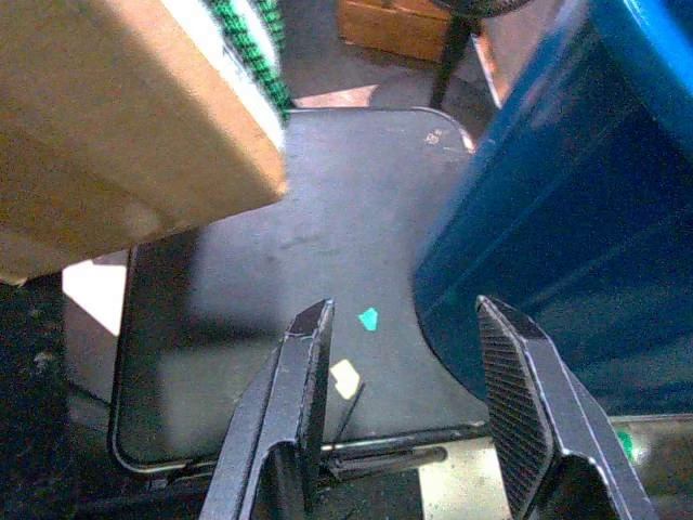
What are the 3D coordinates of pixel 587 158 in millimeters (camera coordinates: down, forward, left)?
(-47, 206, -109)

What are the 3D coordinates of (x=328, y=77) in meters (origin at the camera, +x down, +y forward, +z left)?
(-0.449, 1.084, 0.061)

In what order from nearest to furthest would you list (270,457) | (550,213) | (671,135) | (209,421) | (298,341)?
(270,457) < (298,341) < (671,135) < (550,213) < (209,421)

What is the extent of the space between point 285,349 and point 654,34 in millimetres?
167

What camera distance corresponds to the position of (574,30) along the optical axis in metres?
0.20

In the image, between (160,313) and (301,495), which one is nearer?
(301,495)

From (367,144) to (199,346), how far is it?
0.883ft

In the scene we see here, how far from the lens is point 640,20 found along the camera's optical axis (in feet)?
0.52

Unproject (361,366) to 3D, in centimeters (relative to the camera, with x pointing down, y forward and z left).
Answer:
(8.7, 36.3, -0.6)

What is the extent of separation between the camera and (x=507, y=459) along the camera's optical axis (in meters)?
0.09

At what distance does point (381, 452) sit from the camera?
33.7 cm

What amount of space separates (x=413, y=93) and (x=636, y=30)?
0.95 metres

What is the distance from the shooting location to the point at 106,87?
0.10m

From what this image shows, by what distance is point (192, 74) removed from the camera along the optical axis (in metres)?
0.11

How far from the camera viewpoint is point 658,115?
0.516 ft

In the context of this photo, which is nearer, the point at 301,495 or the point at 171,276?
the point at 301,495

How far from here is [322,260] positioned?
405 millimetres

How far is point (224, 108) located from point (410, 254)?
30.7cm

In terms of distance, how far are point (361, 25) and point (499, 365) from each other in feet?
3.89

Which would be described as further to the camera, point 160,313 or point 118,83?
point 160,313

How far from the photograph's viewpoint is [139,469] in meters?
0.31

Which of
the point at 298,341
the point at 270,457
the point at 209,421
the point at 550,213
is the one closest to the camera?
the point at 270,457

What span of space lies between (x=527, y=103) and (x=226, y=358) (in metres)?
0.28
